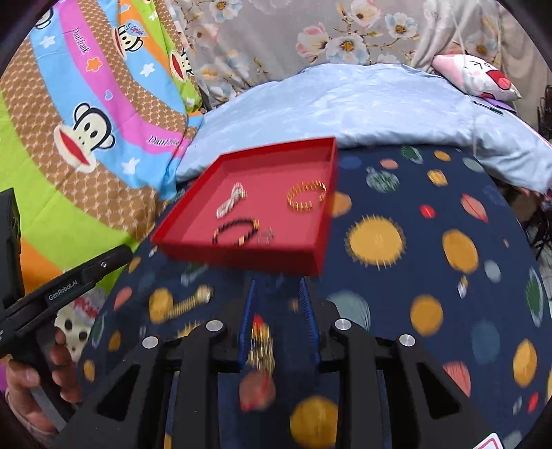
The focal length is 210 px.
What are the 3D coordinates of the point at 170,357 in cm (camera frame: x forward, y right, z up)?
(6.2, -4.0, -4.6)

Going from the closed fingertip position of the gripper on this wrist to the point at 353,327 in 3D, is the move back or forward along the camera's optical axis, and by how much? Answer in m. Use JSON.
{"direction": "back", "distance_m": 0.052}

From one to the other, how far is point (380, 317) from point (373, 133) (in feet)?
1.07

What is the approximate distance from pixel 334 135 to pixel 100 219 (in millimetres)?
511

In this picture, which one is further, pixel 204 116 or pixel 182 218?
pixel 204 116

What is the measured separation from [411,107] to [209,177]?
52.2cm

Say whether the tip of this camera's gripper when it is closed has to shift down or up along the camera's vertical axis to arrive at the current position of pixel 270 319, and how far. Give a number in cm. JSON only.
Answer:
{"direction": "down", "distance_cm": 5.0}

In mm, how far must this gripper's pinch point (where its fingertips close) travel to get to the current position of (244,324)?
51

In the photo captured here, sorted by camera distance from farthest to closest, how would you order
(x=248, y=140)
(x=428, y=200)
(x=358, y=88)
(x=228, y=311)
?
(x=358, y=88) > (x=248, y=140) > (x=428, y=200) > (x=228, y=311)

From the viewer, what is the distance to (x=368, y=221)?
247 mm

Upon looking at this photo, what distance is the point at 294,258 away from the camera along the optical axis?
0.20 meters

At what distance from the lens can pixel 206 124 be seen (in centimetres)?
74.0

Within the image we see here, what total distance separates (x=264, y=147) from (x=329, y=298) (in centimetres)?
30.1

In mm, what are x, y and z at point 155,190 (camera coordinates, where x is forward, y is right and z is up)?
(426, -278, 95)

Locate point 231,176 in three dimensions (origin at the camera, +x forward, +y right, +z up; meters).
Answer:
(0.432, -0.096, 0.117)

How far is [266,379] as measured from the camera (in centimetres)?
15.9

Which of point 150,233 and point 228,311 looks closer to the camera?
point 228,311

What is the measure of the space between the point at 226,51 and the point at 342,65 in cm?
59.9

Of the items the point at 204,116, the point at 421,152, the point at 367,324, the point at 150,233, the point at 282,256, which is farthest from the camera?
the point at 204,116

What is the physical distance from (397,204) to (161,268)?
360 millimetres

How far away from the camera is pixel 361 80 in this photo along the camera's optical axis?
0.67 meters

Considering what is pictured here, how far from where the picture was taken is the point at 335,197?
0.967 ft

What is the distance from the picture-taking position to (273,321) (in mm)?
199

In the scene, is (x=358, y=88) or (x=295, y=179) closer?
(x=295, y=179)

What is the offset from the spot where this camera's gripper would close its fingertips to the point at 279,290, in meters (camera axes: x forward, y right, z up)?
(0.090, 0.001, -0.025)

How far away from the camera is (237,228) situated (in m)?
0.31

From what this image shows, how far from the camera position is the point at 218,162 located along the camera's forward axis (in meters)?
0.41
